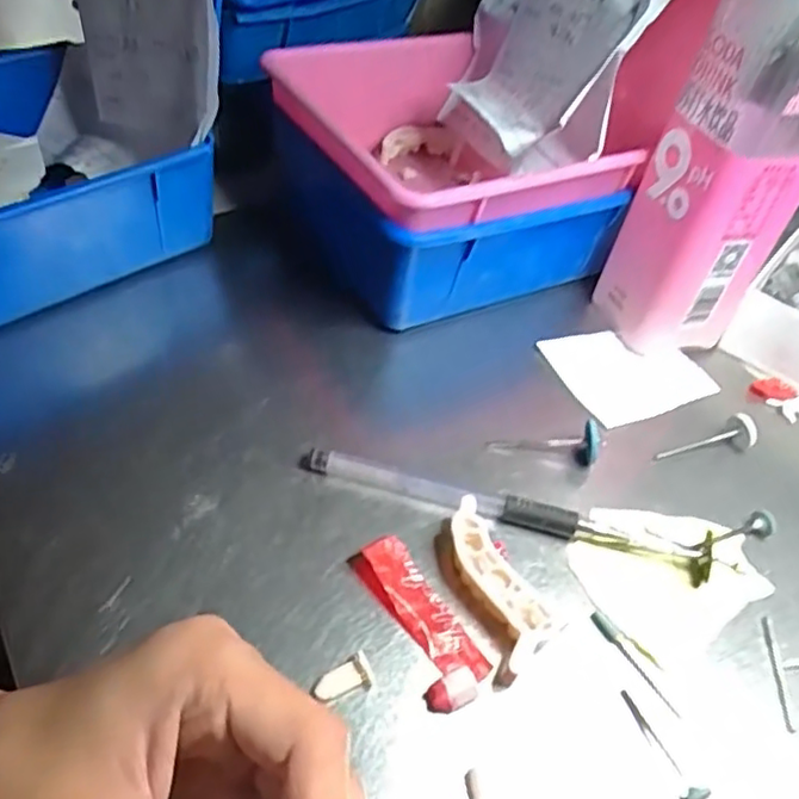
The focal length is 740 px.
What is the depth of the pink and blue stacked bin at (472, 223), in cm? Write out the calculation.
Edges: (277, 160), (647, 160)
True size across the view ≈ 20.2 cm
Size in the image = 647 - 277 = 370 px
Distance = focal length * true size / size in the image = 740 * 20.2 / 370 = 40.4 cm
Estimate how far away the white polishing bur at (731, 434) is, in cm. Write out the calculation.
Edges: (654, 460), (747, 414)
True size across the view ≈ 4.8 cm
Size in the image = sqrt((747 - 654)^2 + (460 - 414)^2) = 104 px
Distance = focal length * true size / size in the image = 740 * 4.8 / 104 = 34.2 cm
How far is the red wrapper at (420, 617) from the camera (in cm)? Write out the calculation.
Edges: (375, 539), (479, 681)
True size across the view ≈ 6.4 cm
Size in the image = sqrt((479 - 375)^2 + (681 - 539)^2) = 176 px
Distance = focal length * true size / size in the image = 740 * 6.4 / 176 = 26.9 cm
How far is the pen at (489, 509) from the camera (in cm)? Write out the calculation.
Edges: (303, 457), (692, 556)
True size across the view ≈ 16.5 cm
Size in the image = sqrt((692 - 303)^2 + (556 - 457)^2) = 401 px
Distance = focal length * true size / size in the image = 740 * 16.5 / 401 = 30.4 cm
